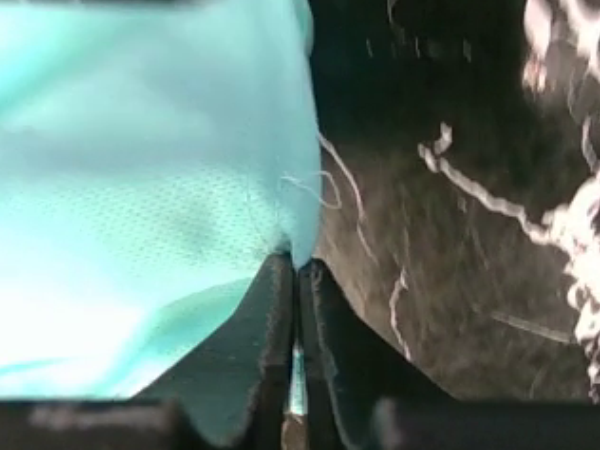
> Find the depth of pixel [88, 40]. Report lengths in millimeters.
223 millimeters
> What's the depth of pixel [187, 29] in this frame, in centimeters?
21.4 centimeters
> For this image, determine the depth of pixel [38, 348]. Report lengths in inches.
9.8 inches
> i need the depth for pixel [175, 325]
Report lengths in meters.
0.235 meters
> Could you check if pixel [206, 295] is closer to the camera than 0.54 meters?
yes
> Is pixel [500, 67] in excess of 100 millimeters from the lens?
yes
